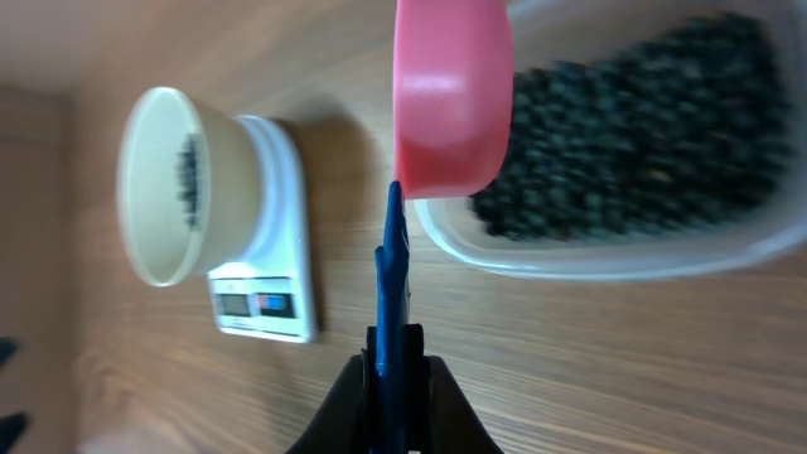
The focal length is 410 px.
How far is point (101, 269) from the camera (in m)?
0.760
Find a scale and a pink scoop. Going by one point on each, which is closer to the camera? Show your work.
Scale: at (261, 289), depth ~ 39.4 cm
Pink scoop: at (452, 64), depth ~ 11.8 cm
Compare the depths: 11.8 < 39.4
Closer to the camera: pink scoop
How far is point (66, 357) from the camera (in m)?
0.896
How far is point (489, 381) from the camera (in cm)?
26.9
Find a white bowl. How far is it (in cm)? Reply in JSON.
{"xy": [575, 30], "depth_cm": 22.9}
